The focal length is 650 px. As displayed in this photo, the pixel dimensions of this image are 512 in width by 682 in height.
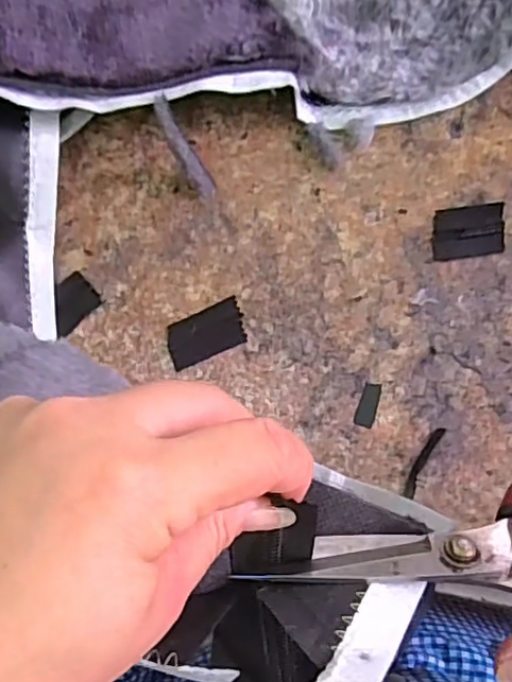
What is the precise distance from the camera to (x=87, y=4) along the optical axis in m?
0.409

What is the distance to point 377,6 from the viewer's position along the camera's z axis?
0.440 metres

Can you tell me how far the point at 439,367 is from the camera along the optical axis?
37.1 centimetres

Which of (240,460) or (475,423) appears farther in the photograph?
(475,423)

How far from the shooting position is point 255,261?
0.408 meters

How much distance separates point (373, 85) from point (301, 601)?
1.041ft

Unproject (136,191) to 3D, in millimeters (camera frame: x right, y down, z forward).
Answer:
(-72, -79, 435)

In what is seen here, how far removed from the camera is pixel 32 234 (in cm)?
41.3

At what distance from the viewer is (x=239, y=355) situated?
1.270 feet

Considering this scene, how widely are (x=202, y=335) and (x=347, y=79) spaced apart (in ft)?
0.532

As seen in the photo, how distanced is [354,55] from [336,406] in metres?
0.197

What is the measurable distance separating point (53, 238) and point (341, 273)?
171 mm

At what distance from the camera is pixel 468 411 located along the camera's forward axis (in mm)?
358

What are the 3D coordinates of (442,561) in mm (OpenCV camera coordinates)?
(62, 74, 206)

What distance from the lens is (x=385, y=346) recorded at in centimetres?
37.9

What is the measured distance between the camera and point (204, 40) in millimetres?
405

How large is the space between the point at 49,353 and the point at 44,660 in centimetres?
15.9

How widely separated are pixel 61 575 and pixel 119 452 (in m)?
0.030

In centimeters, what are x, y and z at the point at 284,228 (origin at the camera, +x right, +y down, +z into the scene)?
(1.6, -5.5, 41.4)
